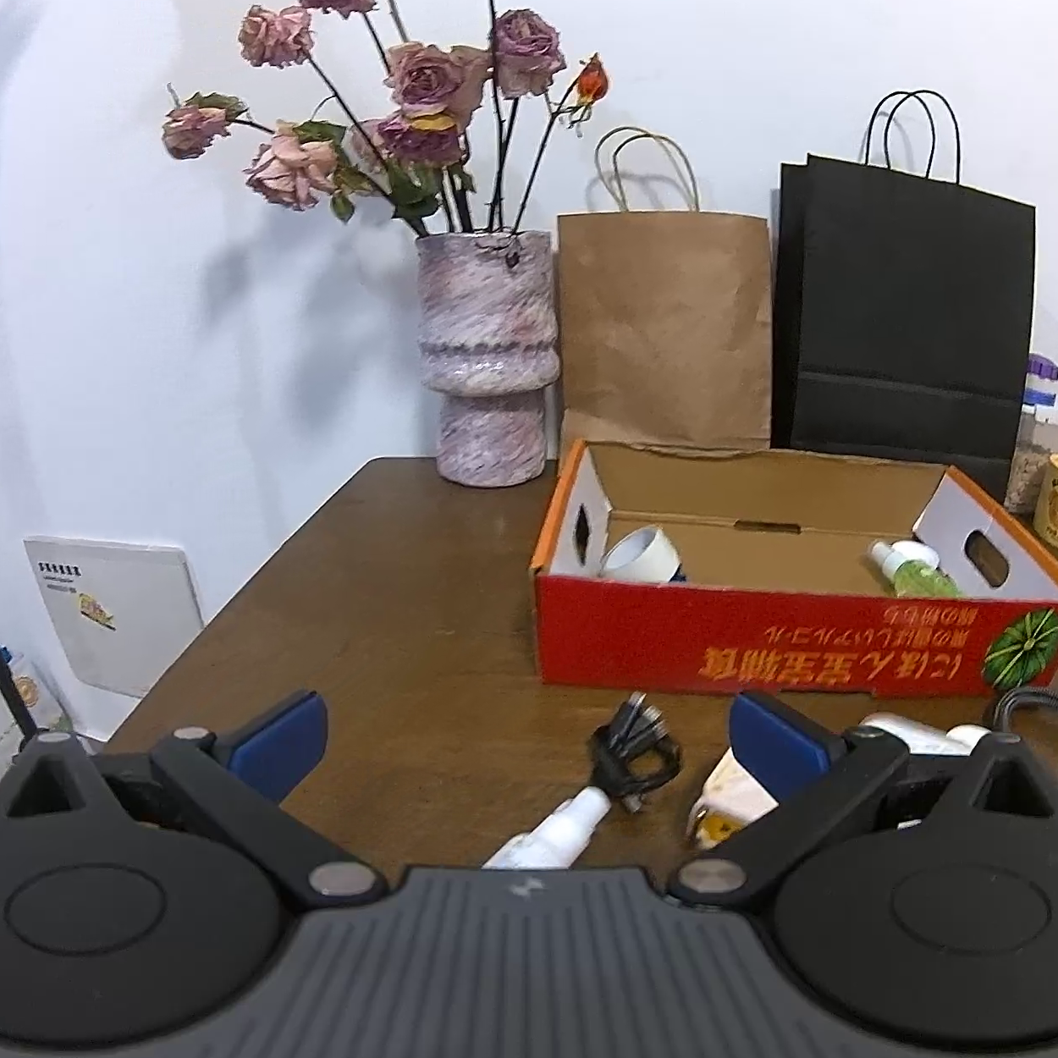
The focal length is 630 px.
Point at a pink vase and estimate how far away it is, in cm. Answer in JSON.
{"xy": [488, 311], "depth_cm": 52.5}
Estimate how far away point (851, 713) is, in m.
0.31
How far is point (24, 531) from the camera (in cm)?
90.3
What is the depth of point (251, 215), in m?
0.63
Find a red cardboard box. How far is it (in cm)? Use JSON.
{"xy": [785, 602], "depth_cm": 29.3}
